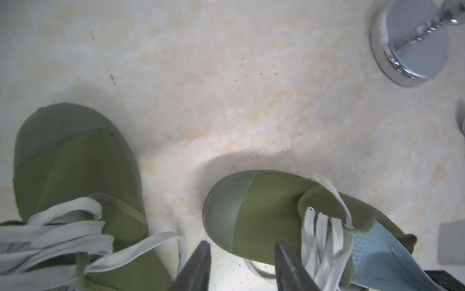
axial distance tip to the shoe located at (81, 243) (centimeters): 1
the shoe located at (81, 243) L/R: left
